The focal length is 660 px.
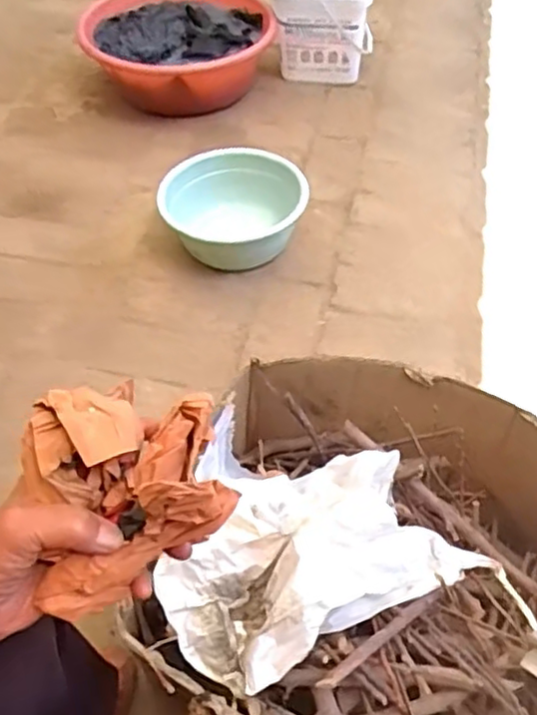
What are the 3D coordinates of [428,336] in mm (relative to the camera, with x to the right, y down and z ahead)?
(273, -35, 1118)

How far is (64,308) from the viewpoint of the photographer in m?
1.20

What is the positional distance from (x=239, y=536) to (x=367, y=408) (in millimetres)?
260

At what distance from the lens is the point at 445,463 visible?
83.3 centimetres

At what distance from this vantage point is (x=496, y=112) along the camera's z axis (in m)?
1.61

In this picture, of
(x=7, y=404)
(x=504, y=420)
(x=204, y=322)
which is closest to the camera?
(x=504, y=420)

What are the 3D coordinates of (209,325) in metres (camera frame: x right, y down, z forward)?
(-0.102, -0.055, 1.167)

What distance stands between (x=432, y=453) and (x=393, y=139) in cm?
92.2

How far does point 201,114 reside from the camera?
1650mm

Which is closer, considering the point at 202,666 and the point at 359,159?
the point at 202,666

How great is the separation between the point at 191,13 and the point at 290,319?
100.0 centimetres

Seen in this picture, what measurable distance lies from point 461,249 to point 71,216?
31.23 inches

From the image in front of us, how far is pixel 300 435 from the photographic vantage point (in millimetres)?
891

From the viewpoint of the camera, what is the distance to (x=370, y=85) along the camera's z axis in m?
1.67

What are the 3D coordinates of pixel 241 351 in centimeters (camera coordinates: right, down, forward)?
(-4.6, -1.0, 114.3)

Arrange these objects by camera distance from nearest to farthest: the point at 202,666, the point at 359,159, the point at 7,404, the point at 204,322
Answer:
the point at 202,666
the point at 7,404
the point at 204,322
the point at 359,159

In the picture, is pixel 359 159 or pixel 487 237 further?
pixel 359 159

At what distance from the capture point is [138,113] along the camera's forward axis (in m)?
1.67

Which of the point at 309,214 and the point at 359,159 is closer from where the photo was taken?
the point at 309,214

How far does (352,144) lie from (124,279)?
2.051 feet

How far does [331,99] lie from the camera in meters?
1.61

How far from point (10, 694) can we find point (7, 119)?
1536 millimetres

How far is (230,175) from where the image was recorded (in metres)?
1.29
